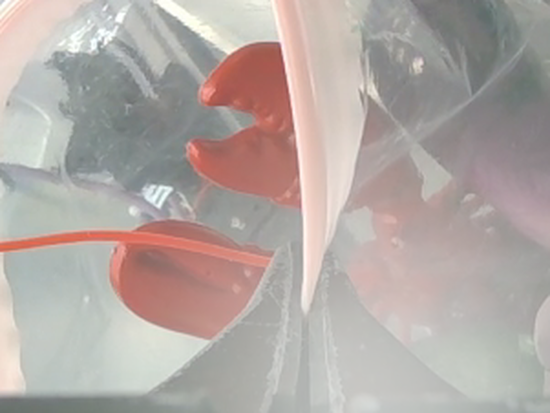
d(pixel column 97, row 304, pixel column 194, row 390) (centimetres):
12.8
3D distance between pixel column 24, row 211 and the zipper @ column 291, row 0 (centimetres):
11.7
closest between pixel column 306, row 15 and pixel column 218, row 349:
pixel column 218, row 349
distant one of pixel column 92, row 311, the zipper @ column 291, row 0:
pixel column 92, row 311
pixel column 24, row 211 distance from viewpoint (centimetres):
20.8
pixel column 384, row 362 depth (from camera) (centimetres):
8.8
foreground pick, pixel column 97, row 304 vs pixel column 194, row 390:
pixel column 194, row 390
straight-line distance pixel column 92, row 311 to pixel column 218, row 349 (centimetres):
11.5
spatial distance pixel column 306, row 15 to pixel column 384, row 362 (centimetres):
6.7
